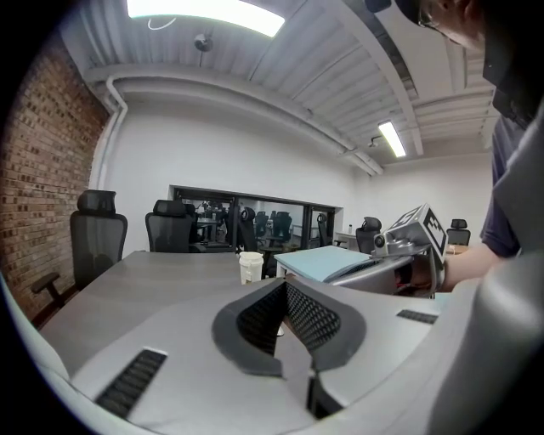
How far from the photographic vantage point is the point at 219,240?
194.4cm

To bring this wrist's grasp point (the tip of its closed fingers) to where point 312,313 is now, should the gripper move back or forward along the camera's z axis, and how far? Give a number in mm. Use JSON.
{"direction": "back", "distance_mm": 37}

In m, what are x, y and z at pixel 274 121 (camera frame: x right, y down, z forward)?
(-0.143, -1.635, 2.017)

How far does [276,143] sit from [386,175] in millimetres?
2937

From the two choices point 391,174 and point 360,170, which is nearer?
point 391,174

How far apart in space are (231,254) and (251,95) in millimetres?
1633

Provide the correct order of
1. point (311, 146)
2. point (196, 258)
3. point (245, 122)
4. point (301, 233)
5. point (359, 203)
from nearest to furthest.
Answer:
point (196, 258), point (245, 122), point (311, 146), point (301, 233), point (359, 203)

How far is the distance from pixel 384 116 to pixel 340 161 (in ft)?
5.035

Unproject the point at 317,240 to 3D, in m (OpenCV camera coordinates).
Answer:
(0.850, 0.689, 3.054)

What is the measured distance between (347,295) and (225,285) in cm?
60.7

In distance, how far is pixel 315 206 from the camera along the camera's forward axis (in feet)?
9.623

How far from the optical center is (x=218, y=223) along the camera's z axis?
1935mm

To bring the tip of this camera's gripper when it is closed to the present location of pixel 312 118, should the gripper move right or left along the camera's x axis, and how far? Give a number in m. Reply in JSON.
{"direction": "right", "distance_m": 0.387}

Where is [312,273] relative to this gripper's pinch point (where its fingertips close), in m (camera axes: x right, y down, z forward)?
(0.170, 0.312, 0.613)

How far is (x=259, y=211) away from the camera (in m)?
2.282

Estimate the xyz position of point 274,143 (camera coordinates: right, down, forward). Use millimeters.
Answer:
(-135, -1197, 2037)

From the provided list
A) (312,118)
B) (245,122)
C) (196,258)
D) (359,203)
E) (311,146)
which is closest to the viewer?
(196,258)

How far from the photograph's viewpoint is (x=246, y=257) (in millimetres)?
432

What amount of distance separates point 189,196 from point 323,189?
2.494 m

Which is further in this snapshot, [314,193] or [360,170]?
[360,170]

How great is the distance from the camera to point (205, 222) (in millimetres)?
1825

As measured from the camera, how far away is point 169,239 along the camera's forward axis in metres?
1.094

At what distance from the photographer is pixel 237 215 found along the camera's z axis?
1991mm

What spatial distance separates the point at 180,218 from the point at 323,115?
2.734 metres

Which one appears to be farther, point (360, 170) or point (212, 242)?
point (360, 170)

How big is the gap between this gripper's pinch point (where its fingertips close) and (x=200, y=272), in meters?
0.716

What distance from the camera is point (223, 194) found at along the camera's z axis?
1.941 metres
